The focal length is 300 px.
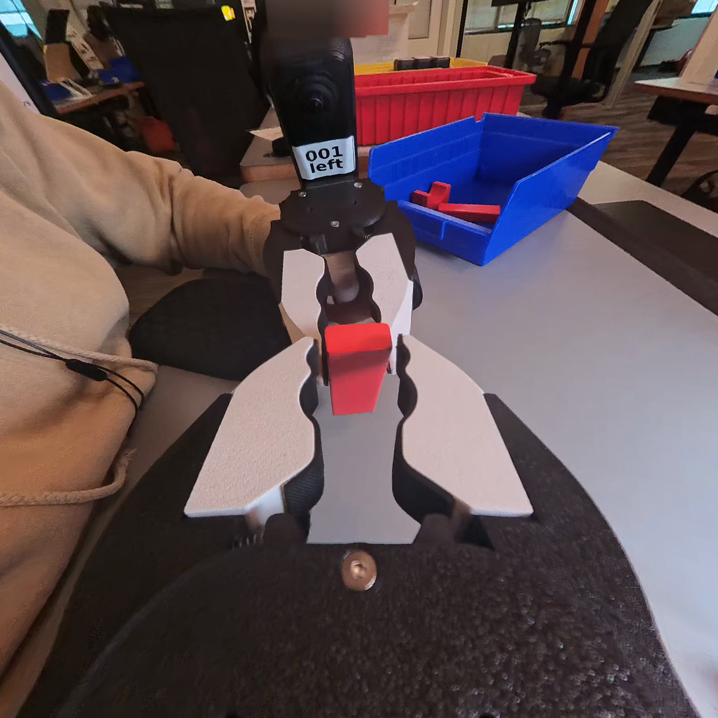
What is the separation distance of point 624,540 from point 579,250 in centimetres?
36.1

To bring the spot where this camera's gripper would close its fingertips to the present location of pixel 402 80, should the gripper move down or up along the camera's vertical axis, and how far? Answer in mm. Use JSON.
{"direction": "up", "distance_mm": 735}

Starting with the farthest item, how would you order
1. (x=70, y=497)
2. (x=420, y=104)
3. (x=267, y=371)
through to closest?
(x=420, y=104) → (x=70, y=497) → (x=267, y=371)

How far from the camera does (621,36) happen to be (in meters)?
2.324

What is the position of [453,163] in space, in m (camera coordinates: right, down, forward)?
(0.166, -0.342, 0.526)

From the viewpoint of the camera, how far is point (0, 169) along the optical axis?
227 millimetres

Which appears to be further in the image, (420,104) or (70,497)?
(420,104)

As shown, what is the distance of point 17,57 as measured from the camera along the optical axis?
1.454 feet

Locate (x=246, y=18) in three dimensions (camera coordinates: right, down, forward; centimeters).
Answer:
(-102.4, -309.5, 273.5)

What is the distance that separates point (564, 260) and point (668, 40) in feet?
23.935

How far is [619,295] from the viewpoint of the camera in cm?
33.4

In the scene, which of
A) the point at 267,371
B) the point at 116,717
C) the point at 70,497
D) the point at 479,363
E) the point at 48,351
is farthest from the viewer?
the point at 479,363

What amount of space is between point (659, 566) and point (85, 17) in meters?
5.945

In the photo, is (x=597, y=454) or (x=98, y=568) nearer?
(x=98, y=568)

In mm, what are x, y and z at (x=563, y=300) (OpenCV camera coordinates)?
(226, -65, 333)

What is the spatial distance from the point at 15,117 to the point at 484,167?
0.631m

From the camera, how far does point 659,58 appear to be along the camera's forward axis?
451.5cm

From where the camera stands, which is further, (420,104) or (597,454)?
(420,104)

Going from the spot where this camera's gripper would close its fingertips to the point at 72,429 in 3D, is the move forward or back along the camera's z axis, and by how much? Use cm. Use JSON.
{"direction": "forward", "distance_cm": 5.1}

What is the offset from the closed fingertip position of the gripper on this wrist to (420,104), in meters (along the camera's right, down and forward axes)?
(0.134, -0.546, 0.513)

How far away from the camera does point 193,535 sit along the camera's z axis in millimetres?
58

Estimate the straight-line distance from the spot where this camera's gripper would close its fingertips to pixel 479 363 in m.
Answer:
0.174

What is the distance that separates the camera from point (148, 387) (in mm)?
258

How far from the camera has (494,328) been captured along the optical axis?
308 millimetres

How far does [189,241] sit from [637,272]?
53.7 centimetres

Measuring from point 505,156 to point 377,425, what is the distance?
564 millimetres

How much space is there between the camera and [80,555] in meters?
0.186
